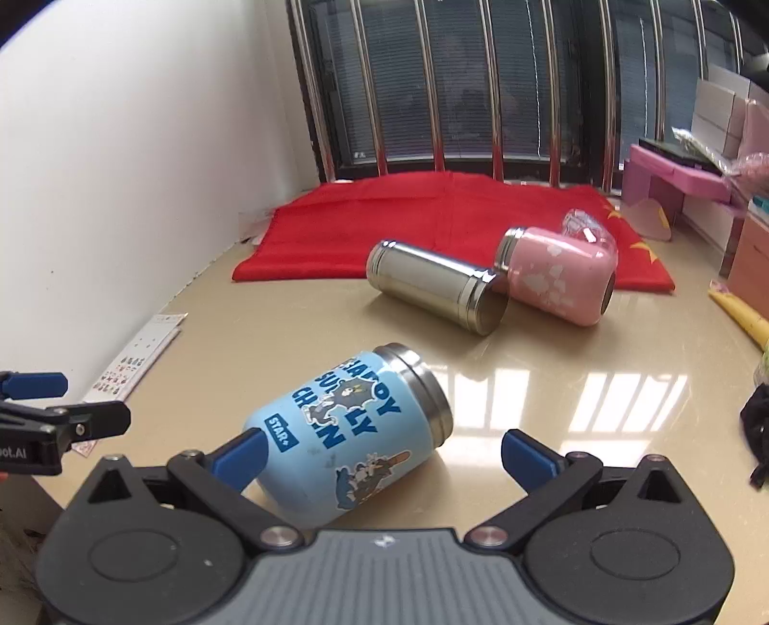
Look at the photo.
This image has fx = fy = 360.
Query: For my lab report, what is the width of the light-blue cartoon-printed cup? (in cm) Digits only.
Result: 7.6
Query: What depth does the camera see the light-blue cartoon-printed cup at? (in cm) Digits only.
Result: 18.3
